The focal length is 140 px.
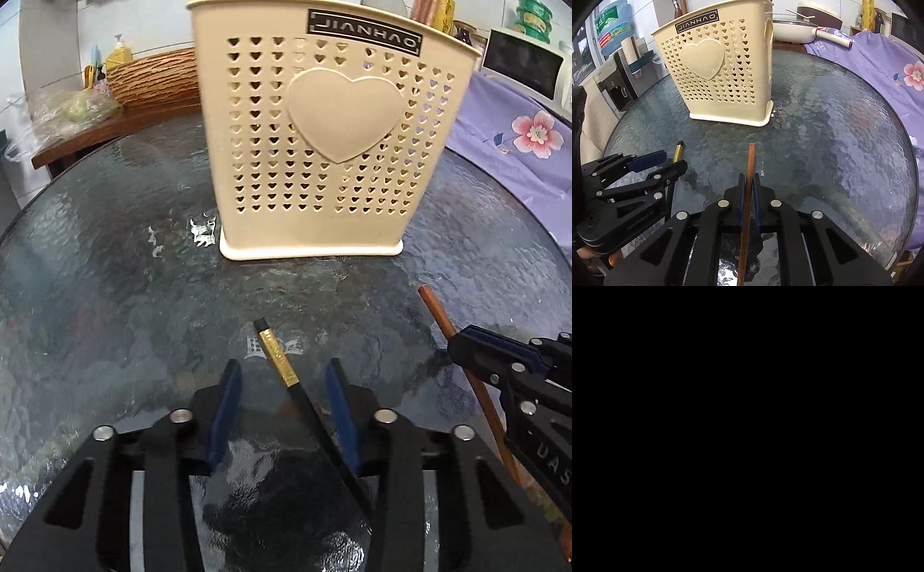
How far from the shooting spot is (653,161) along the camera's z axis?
0.142m

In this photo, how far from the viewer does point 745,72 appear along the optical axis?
0.125m

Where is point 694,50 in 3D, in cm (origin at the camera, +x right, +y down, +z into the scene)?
(-5.7, -9.7, 11.2)

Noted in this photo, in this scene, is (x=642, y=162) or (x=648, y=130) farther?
(x=648, y=130)

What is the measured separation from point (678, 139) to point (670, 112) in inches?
3.62

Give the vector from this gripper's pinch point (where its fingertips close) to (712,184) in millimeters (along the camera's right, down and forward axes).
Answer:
(-39, 10, 11)

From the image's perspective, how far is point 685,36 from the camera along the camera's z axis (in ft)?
0.321

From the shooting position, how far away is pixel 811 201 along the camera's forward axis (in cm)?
11.6

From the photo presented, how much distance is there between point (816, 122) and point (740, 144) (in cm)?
11.6

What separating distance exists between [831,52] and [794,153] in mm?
601

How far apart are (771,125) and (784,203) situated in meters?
0.123

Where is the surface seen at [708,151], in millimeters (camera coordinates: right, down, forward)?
(-50, 12, 168)

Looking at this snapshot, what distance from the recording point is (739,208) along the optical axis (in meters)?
0.076

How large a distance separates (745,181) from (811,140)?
0.100 m

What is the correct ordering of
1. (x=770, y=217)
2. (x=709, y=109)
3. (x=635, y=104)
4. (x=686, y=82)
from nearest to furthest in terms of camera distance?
(x=770, y=217) < (x=686, y=82) < (x=709, y=109) < (x=635, y=104)

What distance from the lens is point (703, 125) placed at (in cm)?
20.0

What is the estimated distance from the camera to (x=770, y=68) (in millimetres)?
145

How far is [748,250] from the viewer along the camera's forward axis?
0.309 feet

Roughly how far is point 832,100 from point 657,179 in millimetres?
286

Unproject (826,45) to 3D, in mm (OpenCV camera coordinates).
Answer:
(368, -454, 434)

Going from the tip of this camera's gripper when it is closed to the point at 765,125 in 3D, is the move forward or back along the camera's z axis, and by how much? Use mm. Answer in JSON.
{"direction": "forward", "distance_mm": 56}

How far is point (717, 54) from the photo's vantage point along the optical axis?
0.368 feet

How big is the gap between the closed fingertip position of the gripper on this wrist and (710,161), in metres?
0.056

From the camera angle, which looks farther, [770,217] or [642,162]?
[642,162]

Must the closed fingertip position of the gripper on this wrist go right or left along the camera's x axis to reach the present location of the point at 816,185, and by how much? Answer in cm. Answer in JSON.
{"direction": "right", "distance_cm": 7.2}

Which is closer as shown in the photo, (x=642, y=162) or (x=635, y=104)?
(x=642, y=162)

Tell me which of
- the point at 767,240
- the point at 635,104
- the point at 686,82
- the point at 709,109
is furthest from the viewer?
the point at 635,104
